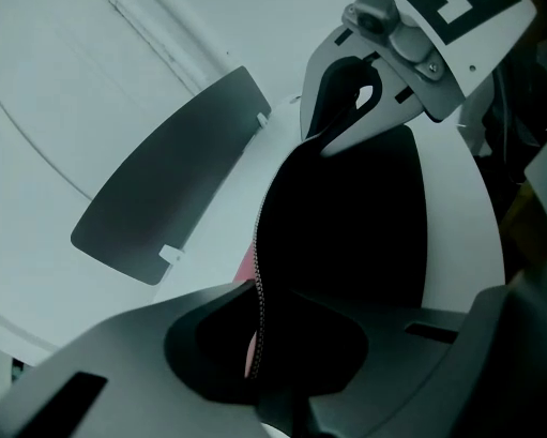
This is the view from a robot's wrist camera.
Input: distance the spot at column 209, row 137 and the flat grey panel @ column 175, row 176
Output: Roughly 16.6 cm in a straight line.
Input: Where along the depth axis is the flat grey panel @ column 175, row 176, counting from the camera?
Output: It's 36.4 cm away.
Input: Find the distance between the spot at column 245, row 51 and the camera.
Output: Around 53.5 cm.
